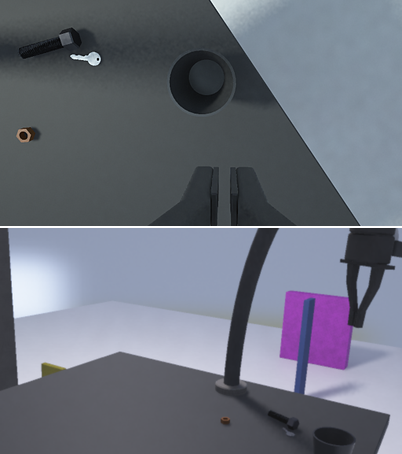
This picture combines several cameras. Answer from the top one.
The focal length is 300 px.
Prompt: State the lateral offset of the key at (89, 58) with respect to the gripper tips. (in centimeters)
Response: 18.7 centimeters to the left

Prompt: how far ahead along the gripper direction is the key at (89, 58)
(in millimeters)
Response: Roughly 293 millimeters

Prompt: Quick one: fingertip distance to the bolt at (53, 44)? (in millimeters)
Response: Roughly 367 millimeters

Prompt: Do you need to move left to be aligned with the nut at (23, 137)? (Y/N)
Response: Y

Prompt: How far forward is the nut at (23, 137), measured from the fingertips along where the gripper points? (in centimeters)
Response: Roughly 29.8 centimeters

